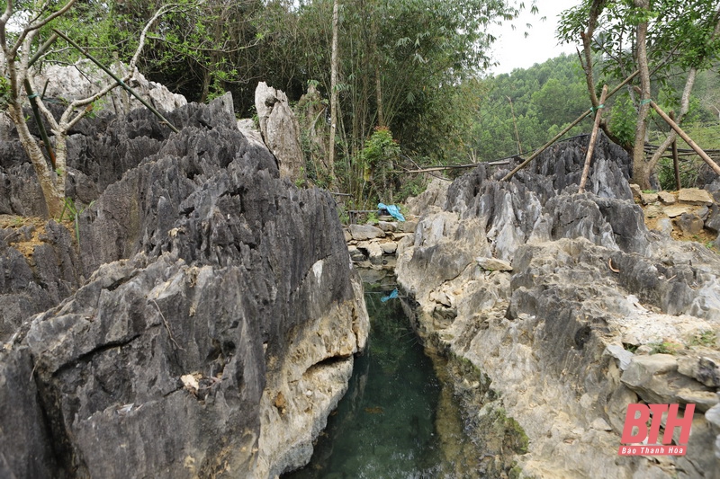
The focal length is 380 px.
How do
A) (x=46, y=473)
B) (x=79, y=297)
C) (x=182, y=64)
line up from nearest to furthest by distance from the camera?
(x=46, y=473) < (x=79, y=297) < (x=182, y=64)

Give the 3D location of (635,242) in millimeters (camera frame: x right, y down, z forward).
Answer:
(4965, 49, 6859)

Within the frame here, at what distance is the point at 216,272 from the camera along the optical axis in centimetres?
357

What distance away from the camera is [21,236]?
4.72 metres

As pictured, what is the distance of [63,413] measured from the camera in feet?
8.97

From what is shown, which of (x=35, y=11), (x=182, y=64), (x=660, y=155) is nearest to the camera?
(x=35, y=11)

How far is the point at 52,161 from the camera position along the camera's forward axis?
5793mm

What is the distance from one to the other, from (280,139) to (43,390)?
1257 cm

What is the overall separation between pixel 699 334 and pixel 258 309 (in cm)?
452

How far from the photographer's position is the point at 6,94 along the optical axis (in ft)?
16.4

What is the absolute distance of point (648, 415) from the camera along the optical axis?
3334 mm

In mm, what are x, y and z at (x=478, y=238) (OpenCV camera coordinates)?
(2890, -22, 9305)

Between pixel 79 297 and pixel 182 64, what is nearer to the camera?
pixel 79 297

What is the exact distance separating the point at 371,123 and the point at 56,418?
55.0 ft

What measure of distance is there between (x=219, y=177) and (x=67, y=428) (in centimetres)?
337

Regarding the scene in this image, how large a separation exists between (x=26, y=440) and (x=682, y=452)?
4.75 m

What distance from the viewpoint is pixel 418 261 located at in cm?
997

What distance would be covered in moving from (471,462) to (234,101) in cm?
1745

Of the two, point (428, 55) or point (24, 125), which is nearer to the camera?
point (24, 125)

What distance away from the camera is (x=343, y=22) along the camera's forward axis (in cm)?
1558

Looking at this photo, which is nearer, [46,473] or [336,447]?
[46,473]

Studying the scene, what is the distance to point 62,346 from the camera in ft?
9.14

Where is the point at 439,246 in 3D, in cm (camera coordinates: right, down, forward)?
(196, 18, 937)
